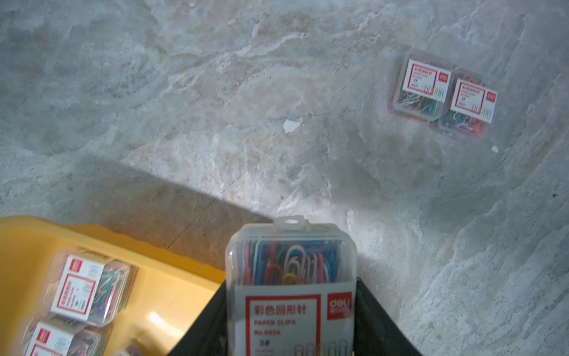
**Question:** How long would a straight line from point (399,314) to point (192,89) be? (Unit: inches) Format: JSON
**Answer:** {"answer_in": 13.2}

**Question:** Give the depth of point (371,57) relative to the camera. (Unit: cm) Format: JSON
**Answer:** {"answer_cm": 24.9}

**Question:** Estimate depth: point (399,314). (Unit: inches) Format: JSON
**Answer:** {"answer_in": 8.6}

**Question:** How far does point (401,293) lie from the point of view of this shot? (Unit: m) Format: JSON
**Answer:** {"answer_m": 0.221}

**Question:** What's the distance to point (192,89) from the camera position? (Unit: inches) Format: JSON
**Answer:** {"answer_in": 9.3}

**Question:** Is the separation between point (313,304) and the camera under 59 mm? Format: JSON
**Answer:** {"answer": false}

